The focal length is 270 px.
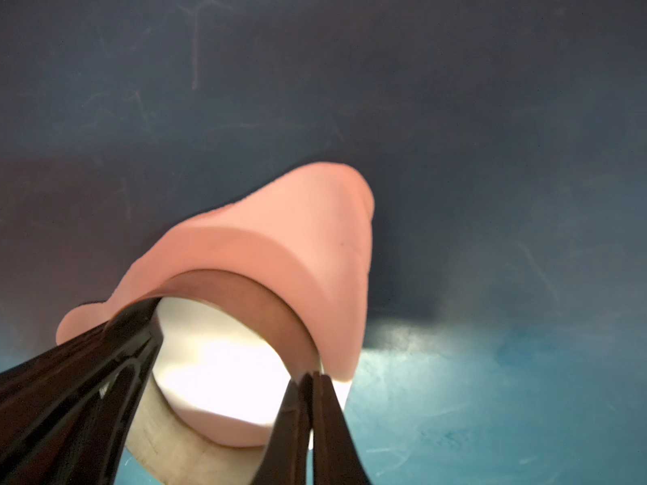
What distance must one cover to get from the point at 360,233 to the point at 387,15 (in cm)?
6.0

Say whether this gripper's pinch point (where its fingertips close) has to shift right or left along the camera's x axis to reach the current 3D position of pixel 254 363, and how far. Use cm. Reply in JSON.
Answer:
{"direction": "left", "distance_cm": 2.3}

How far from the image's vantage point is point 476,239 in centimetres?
9.2

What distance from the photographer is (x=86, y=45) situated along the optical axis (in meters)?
0.087

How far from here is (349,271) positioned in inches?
3.86

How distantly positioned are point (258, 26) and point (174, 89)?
0.112ft

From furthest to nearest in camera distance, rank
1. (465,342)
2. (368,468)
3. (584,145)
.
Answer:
(368,468) → (465,342) → (584,145)

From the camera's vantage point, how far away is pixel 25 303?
0.407 ft

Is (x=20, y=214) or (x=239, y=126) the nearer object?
(x=239, y=126)

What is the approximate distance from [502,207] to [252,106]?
0.279ft

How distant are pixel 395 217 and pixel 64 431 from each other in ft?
0.408

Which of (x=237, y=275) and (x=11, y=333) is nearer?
(x=237, y=275)

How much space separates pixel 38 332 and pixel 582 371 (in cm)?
23.6

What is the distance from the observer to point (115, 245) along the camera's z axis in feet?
0.355

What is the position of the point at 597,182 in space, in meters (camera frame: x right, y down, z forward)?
(0.079, -0.016, 0.084)

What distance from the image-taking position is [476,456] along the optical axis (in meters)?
0.118

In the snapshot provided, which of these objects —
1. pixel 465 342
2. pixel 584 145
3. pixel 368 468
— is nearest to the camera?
pixel 584 145

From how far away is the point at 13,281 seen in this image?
121 millimetres

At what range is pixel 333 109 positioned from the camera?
0.085 meters

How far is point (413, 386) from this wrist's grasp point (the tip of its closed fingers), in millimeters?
44

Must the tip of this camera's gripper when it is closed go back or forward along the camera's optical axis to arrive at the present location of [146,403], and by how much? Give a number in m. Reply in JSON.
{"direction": "forward", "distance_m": 0.021}

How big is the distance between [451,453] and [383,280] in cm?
7.9

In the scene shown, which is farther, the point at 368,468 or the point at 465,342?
the point at 368,468

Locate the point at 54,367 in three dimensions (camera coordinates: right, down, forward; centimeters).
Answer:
(-8.3, 3.6, 7.9)

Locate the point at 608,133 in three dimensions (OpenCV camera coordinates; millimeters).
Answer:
(79, -28, 80)

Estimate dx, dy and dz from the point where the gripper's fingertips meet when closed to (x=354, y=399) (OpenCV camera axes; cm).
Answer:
(1.9, 1.2, 2.1)

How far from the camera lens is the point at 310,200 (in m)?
0.094
